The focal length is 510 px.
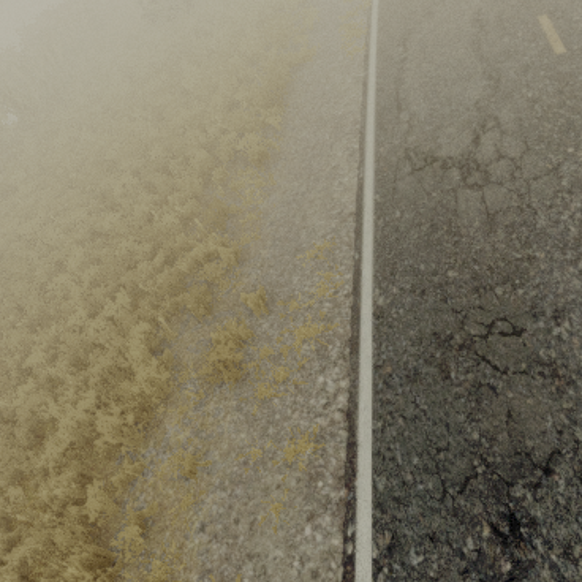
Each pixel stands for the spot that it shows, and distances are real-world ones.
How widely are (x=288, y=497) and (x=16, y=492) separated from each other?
13.6 feet

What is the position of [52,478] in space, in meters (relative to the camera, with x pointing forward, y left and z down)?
(7.42, 3.26, 2.50)

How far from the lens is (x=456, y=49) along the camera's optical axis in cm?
1018

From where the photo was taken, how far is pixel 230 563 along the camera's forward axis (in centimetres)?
608

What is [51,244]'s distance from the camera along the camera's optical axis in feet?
38.2

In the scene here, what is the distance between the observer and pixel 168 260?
10209 millimetres

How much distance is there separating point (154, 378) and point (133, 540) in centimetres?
199

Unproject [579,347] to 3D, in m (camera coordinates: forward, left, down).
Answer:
(5.66, -3.14, 0.57)

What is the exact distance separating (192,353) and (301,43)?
10.2 meters

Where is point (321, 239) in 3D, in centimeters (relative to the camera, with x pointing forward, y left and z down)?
(860, -53, -91)

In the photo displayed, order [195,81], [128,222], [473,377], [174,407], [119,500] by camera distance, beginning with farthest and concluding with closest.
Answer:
[195,81]
[128,222]
[174,407]
[119,500]
[473,377]

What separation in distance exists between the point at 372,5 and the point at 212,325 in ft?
35.0

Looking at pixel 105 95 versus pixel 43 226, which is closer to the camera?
pixel 43 226

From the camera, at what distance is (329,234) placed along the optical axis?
28.2 ft

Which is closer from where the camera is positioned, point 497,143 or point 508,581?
point 508,581

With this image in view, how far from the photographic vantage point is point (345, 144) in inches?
393

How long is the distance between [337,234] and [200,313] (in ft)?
8.57

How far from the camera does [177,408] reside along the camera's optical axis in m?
7.64

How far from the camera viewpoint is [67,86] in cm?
1948

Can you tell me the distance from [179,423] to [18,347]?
13.2ft

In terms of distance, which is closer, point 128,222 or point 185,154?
point 128,222

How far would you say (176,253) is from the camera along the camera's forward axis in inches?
396

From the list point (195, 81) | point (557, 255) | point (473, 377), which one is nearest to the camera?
point (473, 377)
